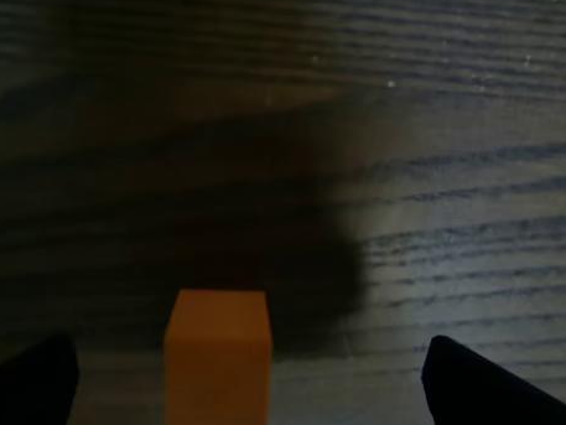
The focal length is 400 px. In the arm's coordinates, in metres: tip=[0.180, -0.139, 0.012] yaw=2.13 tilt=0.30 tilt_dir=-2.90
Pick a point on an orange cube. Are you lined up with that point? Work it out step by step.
Orange cube: at (217, 357)
Going straight down, the gripper lands at: (246, 360)
Offset right in the image ≈ -0.006 m
Offset up in the image ≈ 0.003 m
Image right, in the arm's axes = (cos(yaw), sin(yaw)) = (cos(2.13), sin(2.13)) = (-0.531, 0.848)
Image up, in the arm's axes = (-sin(yaw), cos(yaw)) = (-0.848, -0.531)
Move = offset right × image right + offset up × image up = -0.006 × (-0.531, 0.848) + 0.003 × (-0.848, -0.531) = (0.001, -0.007) m
Goal = tip + move = (0.180, -0.139) + (0.001, -0.007) = (0.181, -0.146) m
Length of the move = √(0.001² + (-0.007)²) = 0.007 m
Lined up (within 0.02 m)? 0.007 < 0.02, so yes
